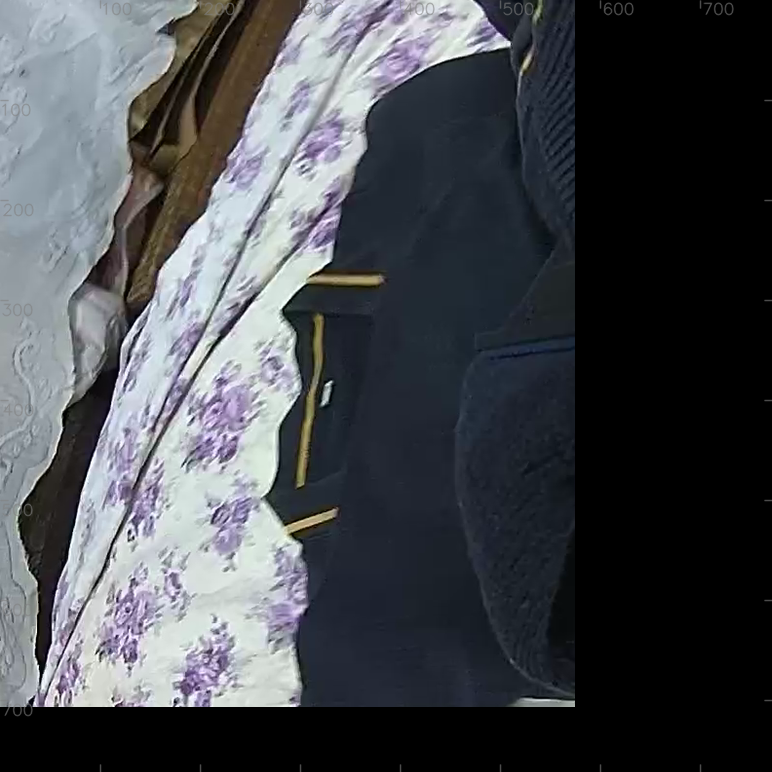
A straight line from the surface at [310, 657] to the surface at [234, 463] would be 16.6 centimeters long.
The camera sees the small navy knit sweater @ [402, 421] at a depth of 26.7 centimeters.
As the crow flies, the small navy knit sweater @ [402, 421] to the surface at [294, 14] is 74.6 centimeters.
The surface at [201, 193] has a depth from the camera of 65.7 centimeters.
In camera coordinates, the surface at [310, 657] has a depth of 22.9 centimeters.
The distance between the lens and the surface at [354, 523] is 26.2 centimeters.
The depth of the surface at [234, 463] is 37.9 centimeters.
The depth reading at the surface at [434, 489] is 23.8 centimeters.
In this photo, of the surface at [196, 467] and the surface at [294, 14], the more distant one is the surface at [294, 14].
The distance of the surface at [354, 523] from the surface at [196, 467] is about 17.1 centimeters.
